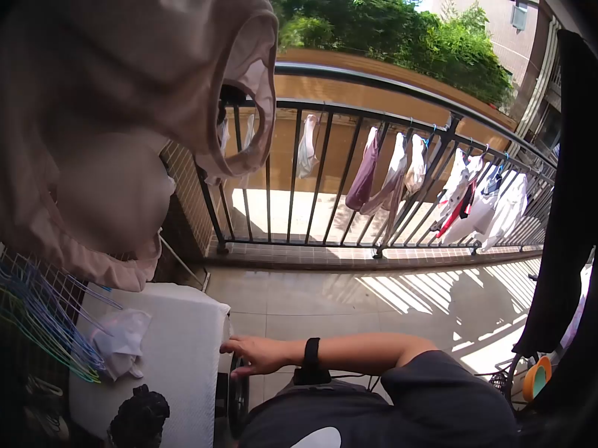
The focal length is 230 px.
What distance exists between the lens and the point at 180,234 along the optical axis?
1.380 m

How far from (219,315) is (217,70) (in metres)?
0.641

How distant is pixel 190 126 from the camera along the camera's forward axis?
5.72 inches

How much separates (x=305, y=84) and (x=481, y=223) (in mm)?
3810

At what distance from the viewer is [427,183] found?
1.098 meters

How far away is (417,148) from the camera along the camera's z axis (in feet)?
3.335

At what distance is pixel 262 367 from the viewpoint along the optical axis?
0.350m

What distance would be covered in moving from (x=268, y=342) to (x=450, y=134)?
1105 mm

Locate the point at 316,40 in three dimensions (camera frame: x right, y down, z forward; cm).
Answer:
(35.0, -313.8, 296.5)

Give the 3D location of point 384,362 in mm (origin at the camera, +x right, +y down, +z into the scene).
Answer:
(146, 234, 315)

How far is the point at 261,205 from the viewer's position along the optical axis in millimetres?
2659

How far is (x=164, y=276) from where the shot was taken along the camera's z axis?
4.390 feet

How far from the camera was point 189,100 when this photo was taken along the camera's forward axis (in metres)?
0.130

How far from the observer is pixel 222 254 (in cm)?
160.0

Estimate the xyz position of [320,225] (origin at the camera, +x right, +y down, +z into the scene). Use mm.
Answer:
(176, 14, 1854)
